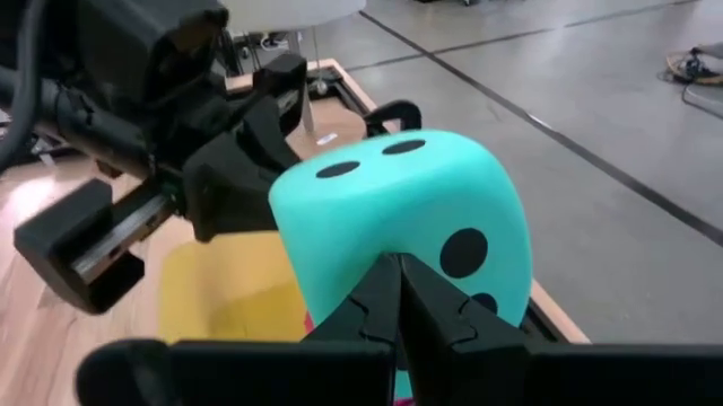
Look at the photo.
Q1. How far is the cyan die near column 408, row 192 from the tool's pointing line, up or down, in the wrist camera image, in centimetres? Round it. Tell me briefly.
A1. Nudge it 2 centimeters up.

